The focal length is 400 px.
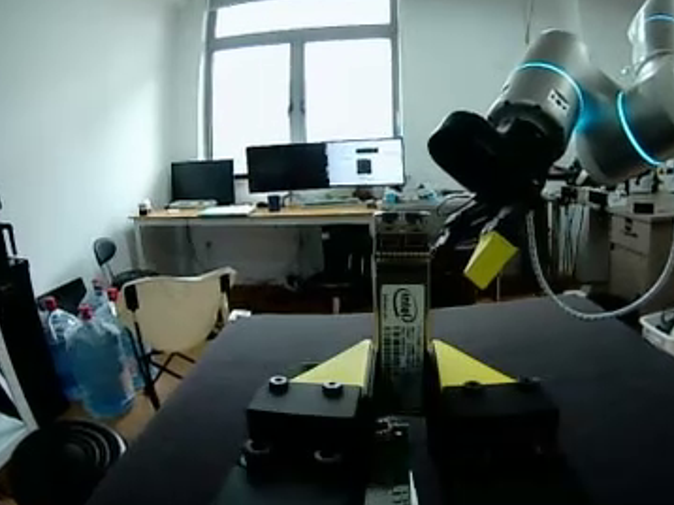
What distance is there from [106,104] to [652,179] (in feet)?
13.21

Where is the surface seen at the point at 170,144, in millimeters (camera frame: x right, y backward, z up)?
(-1492, -3179, 888)

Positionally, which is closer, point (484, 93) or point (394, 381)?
point (394, 381)

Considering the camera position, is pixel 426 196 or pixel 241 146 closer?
pixel 426 196

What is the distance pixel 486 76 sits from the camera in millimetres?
2765

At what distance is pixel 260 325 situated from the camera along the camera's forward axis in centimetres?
71.1

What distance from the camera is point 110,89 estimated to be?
2.31m

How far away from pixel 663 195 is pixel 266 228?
3041 millimetres

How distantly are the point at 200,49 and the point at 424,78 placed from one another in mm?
1980

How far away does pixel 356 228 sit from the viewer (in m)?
2.53

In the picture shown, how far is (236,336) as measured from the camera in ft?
2.18

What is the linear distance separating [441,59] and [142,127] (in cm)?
245.5

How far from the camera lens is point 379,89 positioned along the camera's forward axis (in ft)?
9.76

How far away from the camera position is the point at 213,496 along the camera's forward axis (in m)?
0.31

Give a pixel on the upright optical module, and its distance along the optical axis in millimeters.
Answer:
(403, 300), 123 millimeters

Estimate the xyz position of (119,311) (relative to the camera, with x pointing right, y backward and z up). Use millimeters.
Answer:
(-839, -1352, -250)

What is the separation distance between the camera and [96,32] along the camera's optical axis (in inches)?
79.91

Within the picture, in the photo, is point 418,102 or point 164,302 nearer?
point 164,302
